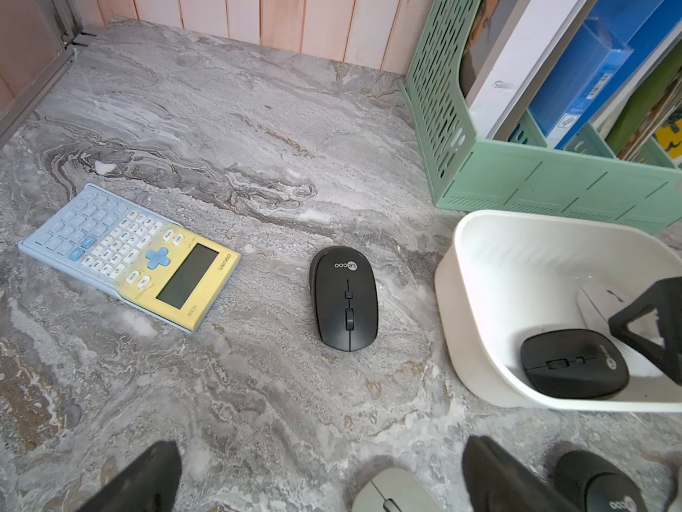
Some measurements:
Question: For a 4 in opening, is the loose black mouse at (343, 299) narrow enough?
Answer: yes

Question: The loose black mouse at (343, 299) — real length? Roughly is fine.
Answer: approximately 4 in

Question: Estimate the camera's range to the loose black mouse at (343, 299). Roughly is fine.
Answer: approximately 10 in

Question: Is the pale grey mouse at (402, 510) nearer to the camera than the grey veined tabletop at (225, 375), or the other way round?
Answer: the pale grey mouse

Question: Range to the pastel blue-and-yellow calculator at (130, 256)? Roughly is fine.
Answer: approximately 10 in

